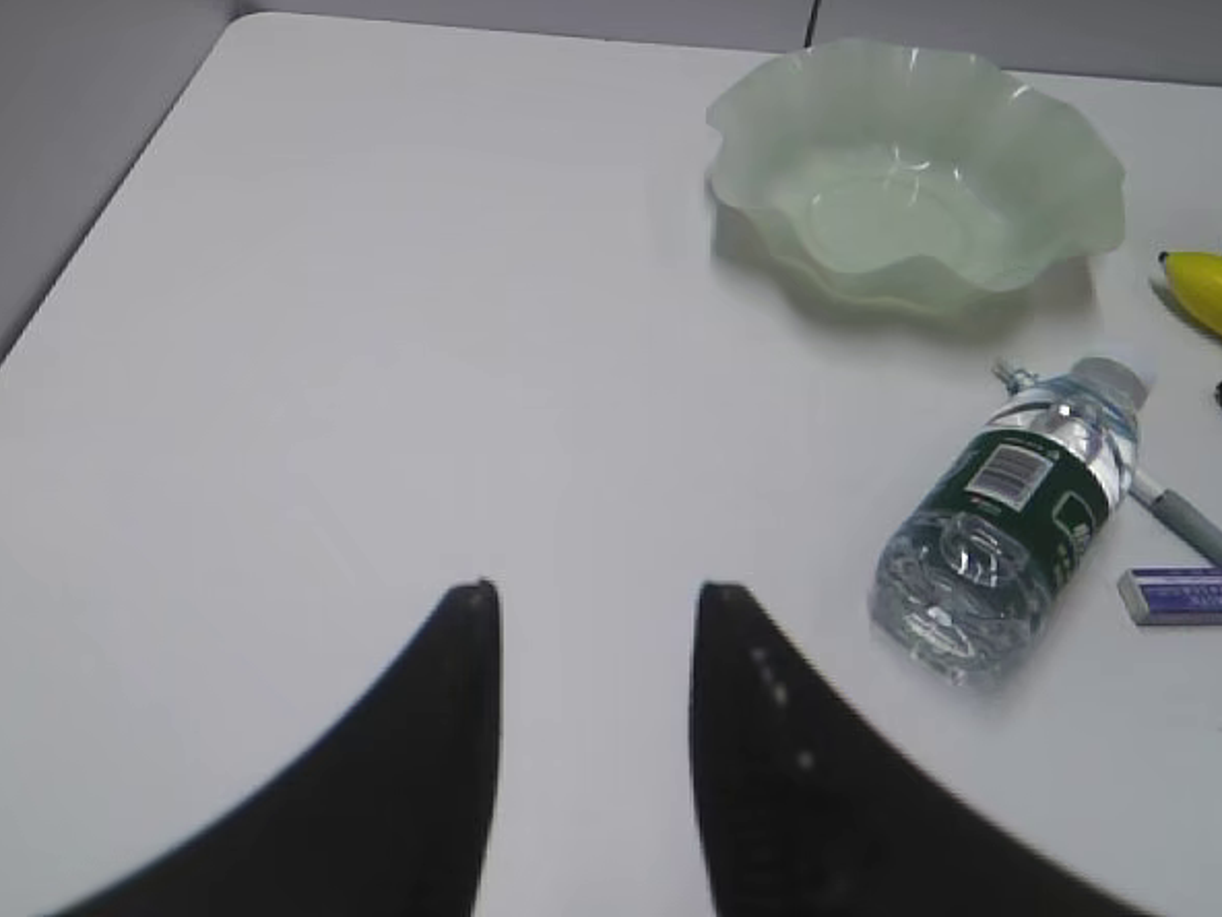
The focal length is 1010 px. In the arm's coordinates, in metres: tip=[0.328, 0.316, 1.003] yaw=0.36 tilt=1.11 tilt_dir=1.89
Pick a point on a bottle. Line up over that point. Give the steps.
Bottle: pixel (991, 546)
Where the gripper would land: below the picture
Gap right in the picture ~ 0.160 m
Gap up in the picture ~ 0.147 m
Picture right, in the arm's axes = (cos(yaw), sin(yaw)) = (cos(0.36), sin(0.36)) = (0.936, 0.352)
Picture up, in the arm's axes = (-sin(yaw), cos(yaw)) = (-0.352, 0.936)
Move = gap right * picture right + gap up * picture up = 0.160 * (0.936, 0.352) + 0.147 * (-0.352, 0.936) = (0.098, 0.194) m
New position = tip + move = (0.328, 0.316) + (0.098, 0.194) = (0.426, 0.510) m
Length of the move = sqrt(0.098**2 + 0.194**2) = 0.217 m
Lined up before moving (within 0.02 m)? 0.217 >= 0.02, so no
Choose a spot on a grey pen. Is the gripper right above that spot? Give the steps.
Grey pen: pixel (1179, 515)
Where the gripper would land: below the picture
Gap right in the picture ~ 0.272 m
Gap up in the picture ~ 0.198 m
Picture right, in the arm's axes = (cos(yaw), sin(yaw)) = (cos(0.36), sin(0.36)) = (0.936, 0.352)
Picture up, in the arm's axes = (-sin(yaw), cos(yaw)) = (-0.352, 0.936)
Move = gap right * picture right + gap up * picture up = 0.272 * (0.936, 0.352) + 0.198 * (-0.352, 0.936) = (0.185, 0.281) m
New position = tip + move = (0.328, 0.316) + (0.185, 0.281) = (0.513, 0.597) m
Length of the move = sqrt(0.185**2 + 0.281**2) = 0.336 m
Lined up (within 0.02 m)? 0.336 >= 0.02, so no
